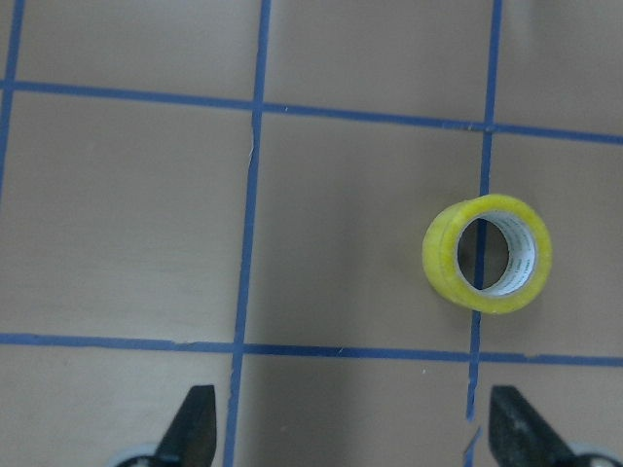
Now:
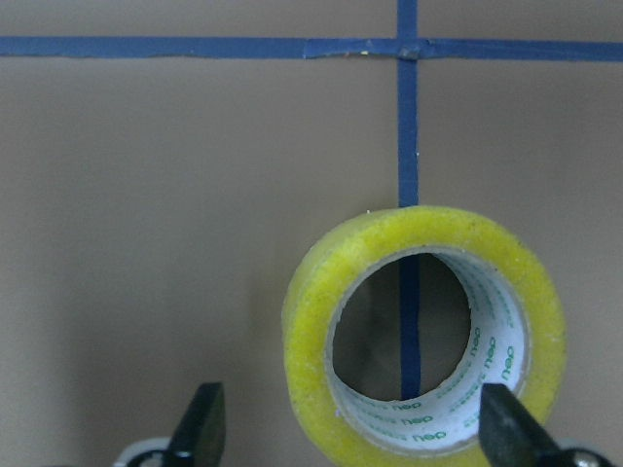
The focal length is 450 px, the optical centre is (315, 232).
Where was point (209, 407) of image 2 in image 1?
on the gripper
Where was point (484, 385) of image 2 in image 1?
on the gripper
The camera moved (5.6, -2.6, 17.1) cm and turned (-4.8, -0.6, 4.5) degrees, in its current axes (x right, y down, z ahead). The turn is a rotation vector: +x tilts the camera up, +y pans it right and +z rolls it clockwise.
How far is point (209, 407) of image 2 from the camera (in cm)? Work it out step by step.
In image 1: it moves with the camera, so can't triangulate
Estimated depth: about 13.1 cm
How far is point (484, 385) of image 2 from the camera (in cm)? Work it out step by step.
In image 1: it moves with the camera, so can't triangulate
Estimated depth: about 14.7 cm
